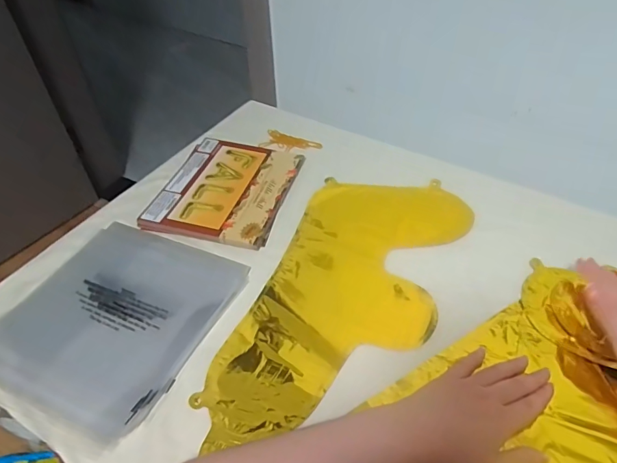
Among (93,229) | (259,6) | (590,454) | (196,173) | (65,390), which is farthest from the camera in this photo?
(259,6)

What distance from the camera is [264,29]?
90.4 centimetres

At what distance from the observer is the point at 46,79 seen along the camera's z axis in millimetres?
1636

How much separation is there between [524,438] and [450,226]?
0.907 ft

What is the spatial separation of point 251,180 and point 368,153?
0.219 meters

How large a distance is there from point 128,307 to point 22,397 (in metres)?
0.123

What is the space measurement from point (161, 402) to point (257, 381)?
3.54 inches

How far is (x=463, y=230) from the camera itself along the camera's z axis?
0.582 meters

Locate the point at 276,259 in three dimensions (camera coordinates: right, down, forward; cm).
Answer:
(-3.8, 3.4, 55.0)

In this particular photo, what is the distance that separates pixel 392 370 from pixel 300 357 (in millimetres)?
95

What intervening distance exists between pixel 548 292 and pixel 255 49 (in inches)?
29.04

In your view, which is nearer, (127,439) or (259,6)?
(127,439)

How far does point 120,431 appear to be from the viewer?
40.7cm

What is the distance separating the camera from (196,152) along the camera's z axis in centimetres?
70.1

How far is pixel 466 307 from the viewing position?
50.6cm

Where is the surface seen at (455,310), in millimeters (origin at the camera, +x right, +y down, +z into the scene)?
(169, 91, 499)

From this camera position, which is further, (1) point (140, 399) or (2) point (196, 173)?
(2) point (196, 173)

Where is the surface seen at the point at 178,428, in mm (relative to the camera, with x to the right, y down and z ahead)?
(-117, 178, 410)

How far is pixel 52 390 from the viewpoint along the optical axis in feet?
1.509

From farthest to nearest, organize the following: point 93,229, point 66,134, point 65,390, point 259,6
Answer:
point 66,134, point 259,6, point 93,229, point 65,390

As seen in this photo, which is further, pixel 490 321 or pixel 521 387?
pixel 490 321

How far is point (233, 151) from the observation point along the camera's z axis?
703 mm

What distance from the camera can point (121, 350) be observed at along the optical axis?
0.468 meters
